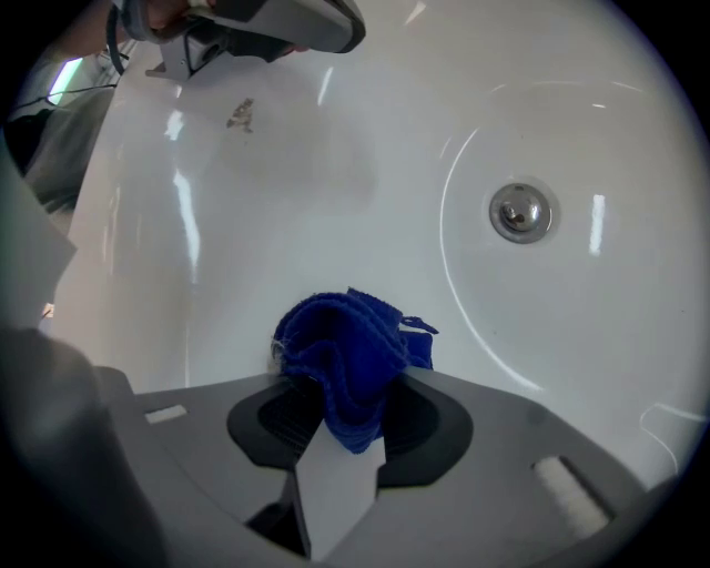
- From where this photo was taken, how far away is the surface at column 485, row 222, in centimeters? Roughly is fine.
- It's about 14 cm away.
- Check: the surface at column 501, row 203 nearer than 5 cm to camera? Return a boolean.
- False
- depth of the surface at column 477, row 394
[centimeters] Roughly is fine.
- I'd say 5 cm.
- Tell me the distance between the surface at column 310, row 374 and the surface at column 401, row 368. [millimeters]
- Estimated: 45 mm.
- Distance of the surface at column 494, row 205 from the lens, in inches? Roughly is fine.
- Looks like 5 in.
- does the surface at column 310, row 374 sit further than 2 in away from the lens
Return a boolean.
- True
